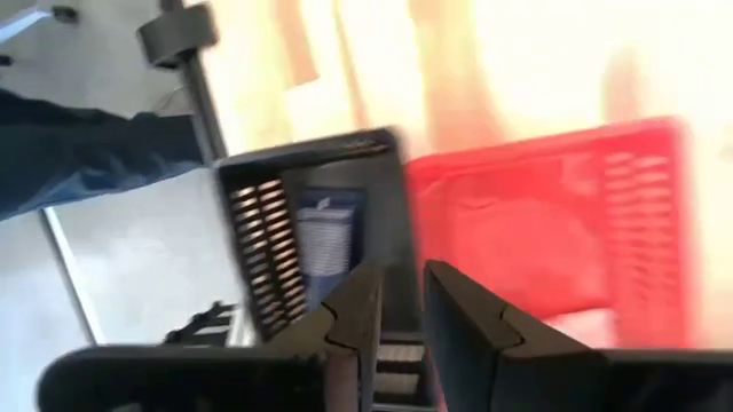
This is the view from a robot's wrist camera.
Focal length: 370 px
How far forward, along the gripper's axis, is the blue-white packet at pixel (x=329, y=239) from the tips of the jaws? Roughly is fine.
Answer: 12 cm.
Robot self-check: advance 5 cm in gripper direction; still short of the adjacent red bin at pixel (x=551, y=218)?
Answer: Yes.
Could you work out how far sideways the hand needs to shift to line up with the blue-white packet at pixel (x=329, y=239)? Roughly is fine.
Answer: Left 3 cm.
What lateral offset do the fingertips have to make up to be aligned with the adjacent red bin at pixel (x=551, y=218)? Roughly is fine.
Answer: Right 10 cm.
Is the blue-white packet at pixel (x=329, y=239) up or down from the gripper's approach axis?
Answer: Down.
